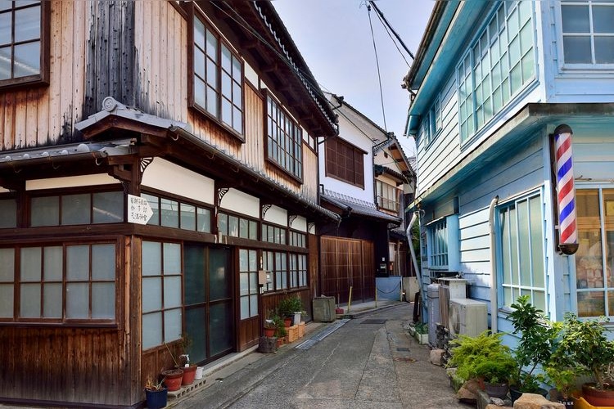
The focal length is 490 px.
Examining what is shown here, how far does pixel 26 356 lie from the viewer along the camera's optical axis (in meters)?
6.91

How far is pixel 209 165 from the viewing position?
804 centimetres

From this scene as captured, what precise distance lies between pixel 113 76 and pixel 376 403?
233 inches

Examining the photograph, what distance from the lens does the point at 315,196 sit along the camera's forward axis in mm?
17562

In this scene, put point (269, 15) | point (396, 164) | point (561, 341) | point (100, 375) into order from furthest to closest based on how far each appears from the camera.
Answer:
point (396, 164)
point (269, 15)
point (100, 375)
point (561, 341)

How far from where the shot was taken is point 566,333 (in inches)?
204

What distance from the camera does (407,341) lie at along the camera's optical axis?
12234 mm

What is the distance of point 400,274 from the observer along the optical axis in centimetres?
3014

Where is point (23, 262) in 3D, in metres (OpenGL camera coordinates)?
(-4.10, -0.83, -7.06)

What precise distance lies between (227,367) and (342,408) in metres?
3.22

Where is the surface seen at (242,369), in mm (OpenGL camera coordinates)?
(-1210, -3106, -9211)

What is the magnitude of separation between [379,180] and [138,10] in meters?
22.8

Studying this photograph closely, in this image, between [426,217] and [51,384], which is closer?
[51,384]

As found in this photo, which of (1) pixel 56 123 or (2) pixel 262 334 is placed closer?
(1) pixel 56 123

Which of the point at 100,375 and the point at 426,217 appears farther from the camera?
the point at 426,217

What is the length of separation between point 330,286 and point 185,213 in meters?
12.7

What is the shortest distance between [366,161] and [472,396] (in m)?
20.3

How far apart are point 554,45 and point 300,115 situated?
36.6 feet

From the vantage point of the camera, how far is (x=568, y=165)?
5363mm

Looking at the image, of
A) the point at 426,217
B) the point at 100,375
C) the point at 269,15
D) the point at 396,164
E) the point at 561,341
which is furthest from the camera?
the point at 396,164

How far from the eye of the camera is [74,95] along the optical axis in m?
7.05

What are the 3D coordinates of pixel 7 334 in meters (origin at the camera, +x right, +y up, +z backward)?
(-4.31, -1.87, -7.04)

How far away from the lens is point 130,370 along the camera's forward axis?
20.9 feet
